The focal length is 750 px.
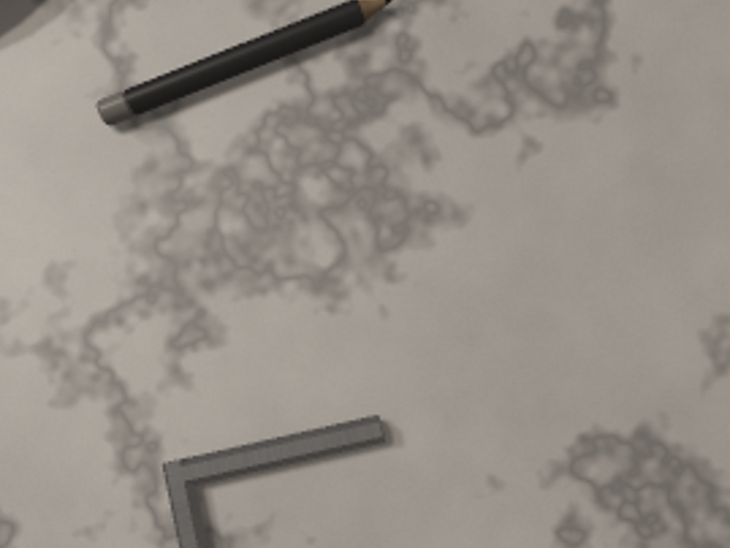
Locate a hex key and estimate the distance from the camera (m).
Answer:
(256, 459), 0.215 m

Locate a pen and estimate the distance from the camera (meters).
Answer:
[240,58], 0.235 meters

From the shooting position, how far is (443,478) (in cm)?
22.0

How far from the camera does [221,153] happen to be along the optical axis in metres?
0.239

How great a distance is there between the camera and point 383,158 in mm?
236

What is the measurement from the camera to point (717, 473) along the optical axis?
217mm

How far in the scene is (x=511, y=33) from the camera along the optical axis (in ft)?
0.792
